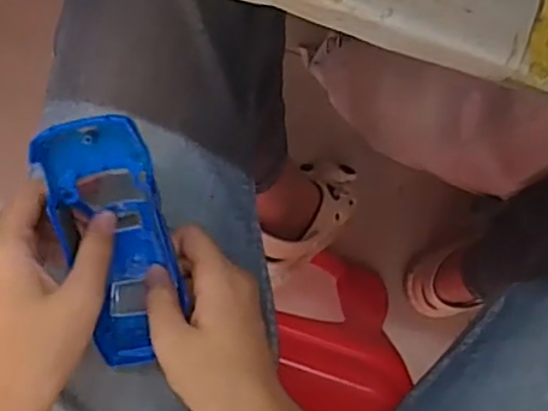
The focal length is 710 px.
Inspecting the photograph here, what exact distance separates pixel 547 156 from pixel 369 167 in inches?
16.04

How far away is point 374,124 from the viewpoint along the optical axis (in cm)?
85.5

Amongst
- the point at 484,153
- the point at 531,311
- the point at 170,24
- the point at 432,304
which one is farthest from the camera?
the point at 432,304

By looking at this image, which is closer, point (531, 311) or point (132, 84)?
point (132, 84)

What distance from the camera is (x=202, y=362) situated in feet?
1.143

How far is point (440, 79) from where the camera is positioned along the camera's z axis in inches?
27.07

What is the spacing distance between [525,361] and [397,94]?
1.242 feet

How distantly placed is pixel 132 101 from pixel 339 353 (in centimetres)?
27.7

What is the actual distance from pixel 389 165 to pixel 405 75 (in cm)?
26.1

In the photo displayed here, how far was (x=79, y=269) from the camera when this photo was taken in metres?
0.350

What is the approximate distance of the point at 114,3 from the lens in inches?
16.39

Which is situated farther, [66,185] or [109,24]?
[109,24]

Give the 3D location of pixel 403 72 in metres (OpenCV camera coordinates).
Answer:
(0.137, -0.140, 0.739)

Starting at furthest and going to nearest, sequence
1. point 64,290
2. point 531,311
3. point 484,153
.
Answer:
point 484,153
point 531,311
point 64,290

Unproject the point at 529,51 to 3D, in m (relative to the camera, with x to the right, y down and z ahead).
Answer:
(0.087, -0.053, 0.236)

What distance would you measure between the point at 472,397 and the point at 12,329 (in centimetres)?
29.4

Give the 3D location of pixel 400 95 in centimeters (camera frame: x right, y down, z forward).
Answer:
(13.7, -11.9, 75.8)

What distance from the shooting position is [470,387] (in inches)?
18.54

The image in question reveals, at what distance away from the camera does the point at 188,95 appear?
42.7 cm

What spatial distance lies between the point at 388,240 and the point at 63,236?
0.687 m

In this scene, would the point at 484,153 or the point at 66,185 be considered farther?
the point at 484,153

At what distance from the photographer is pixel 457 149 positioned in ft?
2.296

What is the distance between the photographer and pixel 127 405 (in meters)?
0.405
